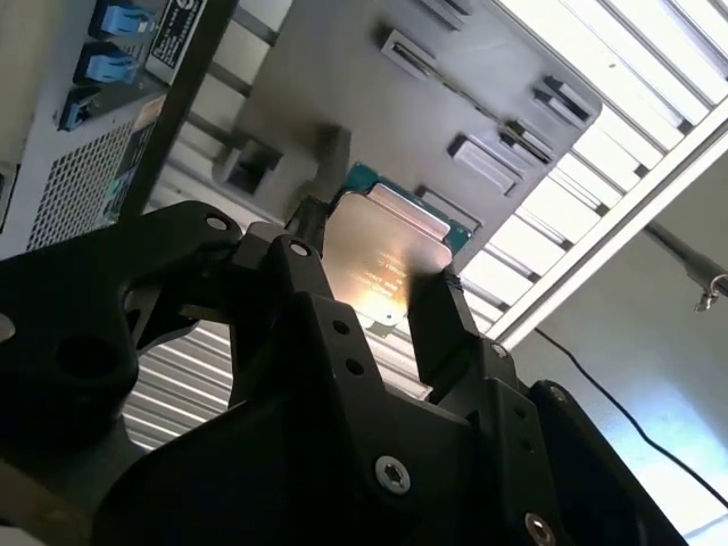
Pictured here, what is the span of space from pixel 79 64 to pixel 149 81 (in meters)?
0.125

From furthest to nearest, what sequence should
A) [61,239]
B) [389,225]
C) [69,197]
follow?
[61,239] > [69,197] > [389,225]

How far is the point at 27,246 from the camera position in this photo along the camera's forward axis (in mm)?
216

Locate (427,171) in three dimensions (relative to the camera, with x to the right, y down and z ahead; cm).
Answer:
(4.9, -7.7, 34.4)

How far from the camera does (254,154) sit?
1.082 feet

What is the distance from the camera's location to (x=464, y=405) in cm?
10.2

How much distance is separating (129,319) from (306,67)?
268mm

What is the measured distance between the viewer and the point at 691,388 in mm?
1661

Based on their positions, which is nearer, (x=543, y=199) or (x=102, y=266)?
(x=102, y=266)

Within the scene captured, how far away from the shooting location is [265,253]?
113 millimetres

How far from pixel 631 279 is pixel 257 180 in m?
1.409

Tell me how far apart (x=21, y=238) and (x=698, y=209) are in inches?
61.32

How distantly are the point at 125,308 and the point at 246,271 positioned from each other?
0.105 ft

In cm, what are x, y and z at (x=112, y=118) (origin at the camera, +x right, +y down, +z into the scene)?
(-13.2, -8.0, 23.4)

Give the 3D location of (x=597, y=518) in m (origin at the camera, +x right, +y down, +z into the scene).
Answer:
(0.046, 0.049, 0.088)

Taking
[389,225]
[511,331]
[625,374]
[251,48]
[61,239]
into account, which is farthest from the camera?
[625,374]

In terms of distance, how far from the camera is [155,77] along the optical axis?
0.954 ft

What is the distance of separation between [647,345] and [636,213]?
56.08 inches

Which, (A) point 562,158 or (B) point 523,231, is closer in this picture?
(A) point 562,158

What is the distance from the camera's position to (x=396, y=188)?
0.453ft

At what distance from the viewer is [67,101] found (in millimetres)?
176

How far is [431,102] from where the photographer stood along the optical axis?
31.9cm

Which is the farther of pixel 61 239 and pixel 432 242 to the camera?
pixel 61 239
